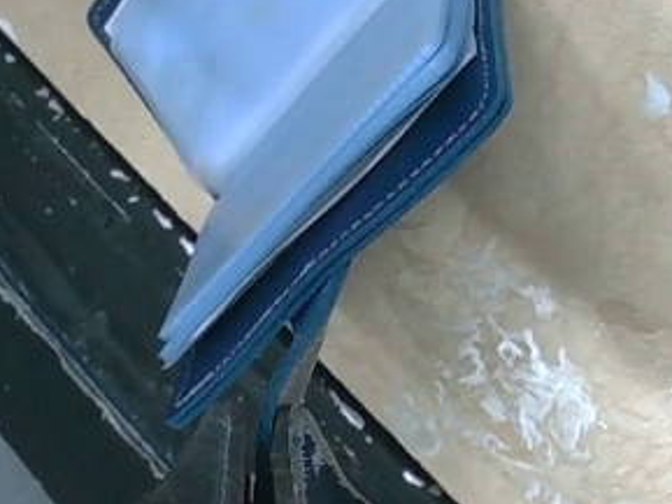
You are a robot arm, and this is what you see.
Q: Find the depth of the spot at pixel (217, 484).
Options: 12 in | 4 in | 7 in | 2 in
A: 4 in
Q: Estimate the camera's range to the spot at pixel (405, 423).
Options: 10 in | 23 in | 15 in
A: 10 in
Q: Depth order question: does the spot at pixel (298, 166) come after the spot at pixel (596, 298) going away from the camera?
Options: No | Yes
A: No
